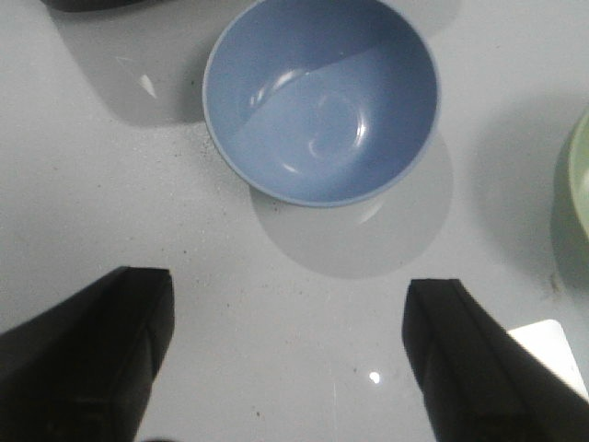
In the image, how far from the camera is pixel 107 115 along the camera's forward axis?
321 mm

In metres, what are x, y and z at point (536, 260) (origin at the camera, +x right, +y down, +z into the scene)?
(0.154, 0.038, 0.290)

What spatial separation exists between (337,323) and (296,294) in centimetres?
3.1

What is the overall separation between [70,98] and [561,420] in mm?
342

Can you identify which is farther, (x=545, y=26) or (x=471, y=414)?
(x=545, y=26)

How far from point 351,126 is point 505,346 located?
0.24 m

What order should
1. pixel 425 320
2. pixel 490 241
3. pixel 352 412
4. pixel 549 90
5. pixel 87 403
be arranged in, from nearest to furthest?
pixel 87 403 → pixel 425 320 → pixel 352 412 → pixel 490 241 → pixel 549 90

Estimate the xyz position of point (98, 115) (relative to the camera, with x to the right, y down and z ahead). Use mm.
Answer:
(-139, -60, 321)

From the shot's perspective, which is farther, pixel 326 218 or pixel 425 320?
pixel 326 218

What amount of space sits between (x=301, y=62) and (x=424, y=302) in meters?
0.25

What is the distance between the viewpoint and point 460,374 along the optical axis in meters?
0.08

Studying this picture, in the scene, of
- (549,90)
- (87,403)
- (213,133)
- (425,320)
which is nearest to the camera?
(87,403)

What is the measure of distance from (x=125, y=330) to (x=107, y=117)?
0.27 m

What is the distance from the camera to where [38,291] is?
294 millimetres

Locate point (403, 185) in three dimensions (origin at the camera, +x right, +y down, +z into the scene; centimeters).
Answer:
(7.3, -1.0, 30.5)

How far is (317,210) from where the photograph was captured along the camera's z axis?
0.30m

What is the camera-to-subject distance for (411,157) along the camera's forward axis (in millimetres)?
251

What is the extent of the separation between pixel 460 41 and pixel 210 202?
0.21m

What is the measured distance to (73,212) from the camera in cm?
30.5

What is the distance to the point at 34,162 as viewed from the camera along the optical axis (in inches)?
12.37

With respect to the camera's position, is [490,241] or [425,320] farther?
[490,241]

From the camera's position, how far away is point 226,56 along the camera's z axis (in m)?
0.27

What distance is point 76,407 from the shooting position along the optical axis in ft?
0.23
